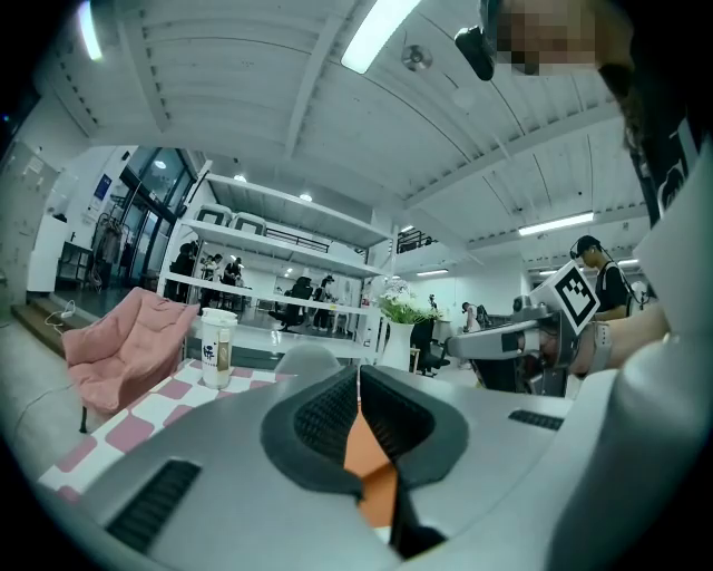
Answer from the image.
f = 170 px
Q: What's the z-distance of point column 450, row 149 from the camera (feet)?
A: 4.9
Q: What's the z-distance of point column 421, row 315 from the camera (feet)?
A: 1.6
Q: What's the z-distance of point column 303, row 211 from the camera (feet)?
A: 5.0
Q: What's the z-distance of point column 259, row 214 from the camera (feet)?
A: 5.4
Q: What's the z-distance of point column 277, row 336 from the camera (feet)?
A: 5.1
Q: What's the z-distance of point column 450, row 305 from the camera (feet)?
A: 15.9
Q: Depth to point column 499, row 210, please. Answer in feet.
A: 7.1
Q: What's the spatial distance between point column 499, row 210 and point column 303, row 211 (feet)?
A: 9.9
